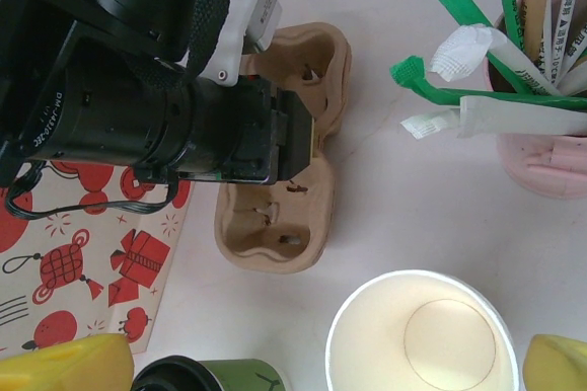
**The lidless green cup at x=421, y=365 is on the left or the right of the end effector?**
right

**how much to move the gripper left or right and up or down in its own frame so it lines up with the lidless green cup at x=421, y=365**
right: 66 mm / down: 147 mm

